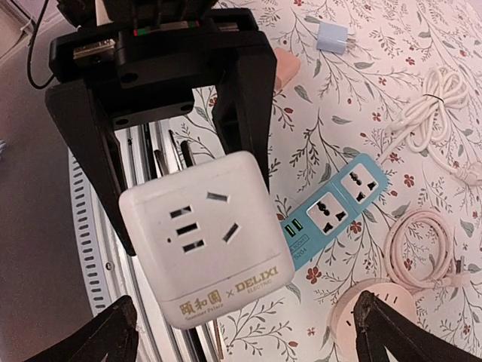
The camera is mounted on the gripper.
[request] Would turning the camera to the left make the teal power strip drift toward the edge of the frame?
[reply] Yes.
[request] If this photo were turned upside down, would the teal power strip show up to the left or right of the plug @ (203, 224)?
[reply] Left.
